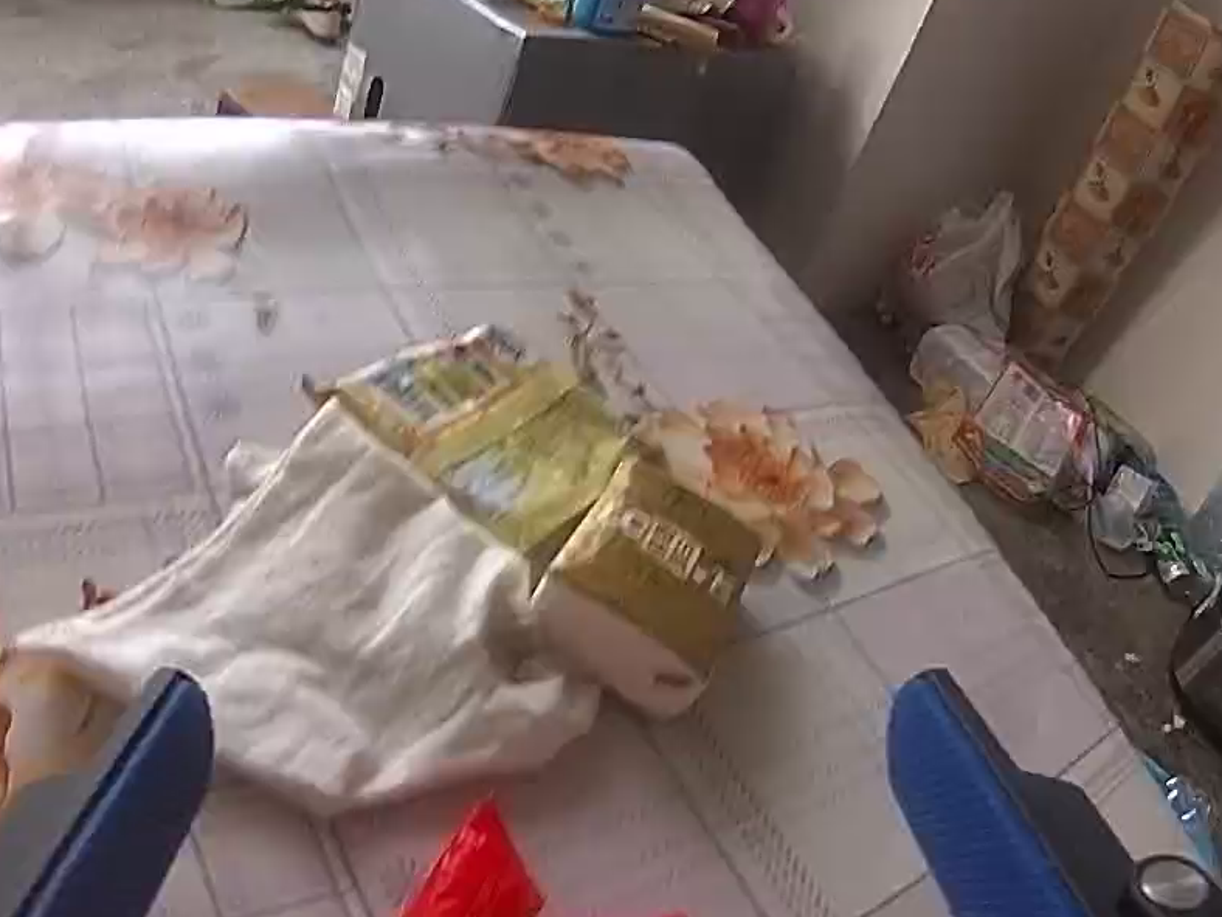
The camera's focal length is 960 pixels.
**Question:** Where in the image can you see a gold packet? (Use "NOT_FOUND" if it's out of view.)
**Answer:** <653, 559>

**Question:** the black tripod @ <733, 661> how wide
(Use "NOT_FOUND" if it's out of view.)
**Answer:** NOT_FOUND

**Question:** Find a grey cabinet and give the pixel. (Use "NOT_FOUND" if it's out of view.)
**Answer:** <540, 62>

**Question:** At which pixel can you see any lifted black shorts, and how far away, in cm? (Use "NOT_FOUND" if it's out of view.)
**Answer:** NOT_FOUND

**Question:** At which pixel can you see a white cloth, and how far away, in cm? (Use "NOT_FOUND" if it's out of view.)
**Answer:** <354, 605>, 25.4 cm

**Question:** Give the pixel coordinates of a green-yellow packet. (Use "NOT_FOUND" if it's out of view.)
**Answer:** <493, 419>

